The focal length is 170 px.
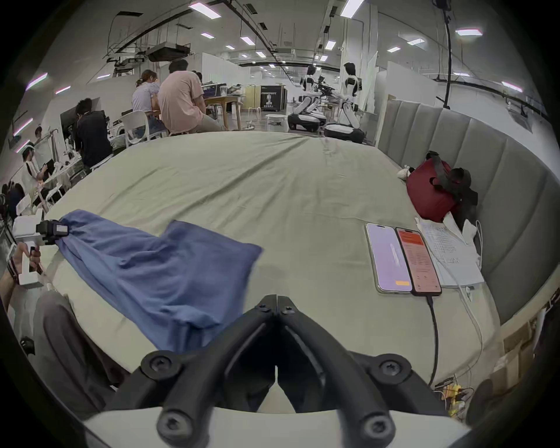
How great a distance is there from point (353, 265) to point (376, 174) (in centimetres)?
44.7

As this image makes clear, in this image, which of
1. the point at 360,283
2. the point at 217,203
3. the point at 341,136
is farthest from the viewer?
the point at 341,136

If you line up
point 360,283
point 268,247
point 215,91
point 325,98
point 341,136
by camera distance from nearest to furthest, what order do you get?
point 360,283
point 268,247
point 215,91
point 341,136
point 325,98

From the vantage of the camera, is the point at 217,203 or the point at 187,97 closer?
the point at 217,203

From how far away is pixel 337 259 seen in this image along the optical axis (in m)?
0.26

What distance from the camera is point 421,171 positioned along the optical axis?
15.69 inches

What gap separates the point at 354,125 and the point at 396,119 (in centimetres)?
219.9

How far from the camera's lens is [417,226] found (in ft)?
1.06

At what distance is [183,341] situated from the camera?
13.7cm

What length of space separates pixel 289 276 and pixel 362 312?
4.61 inches

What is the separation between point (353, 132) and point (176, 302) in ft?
9.84

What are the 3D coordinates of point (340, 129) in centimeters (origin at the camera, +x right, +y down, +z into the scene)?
(100.3, -157.9, 237.2)

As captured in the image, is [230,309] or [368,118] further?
[368,118]

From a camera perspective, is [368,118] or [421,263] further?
[368,118]

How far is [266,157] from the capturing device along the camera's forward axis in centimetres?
56.0

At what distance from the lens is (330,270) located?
0.786 feet

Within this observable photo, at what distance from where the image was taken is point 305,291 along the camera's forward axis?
0.21m

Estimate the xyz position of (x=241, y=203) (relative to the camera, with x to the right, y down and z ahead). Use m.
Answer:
(-0.084, -0.045, 0.349)

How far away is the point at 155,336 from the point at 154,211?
28.0cm

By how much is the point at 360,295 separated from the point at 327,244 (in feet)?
0.34

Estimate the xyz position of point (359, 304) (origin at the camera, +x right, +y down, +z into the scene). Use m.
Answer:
(0.110, 0.112, 0.197)

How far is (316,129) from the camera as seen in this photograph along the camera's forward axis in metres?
3.19

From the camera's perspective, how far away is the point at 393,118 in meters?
0.65
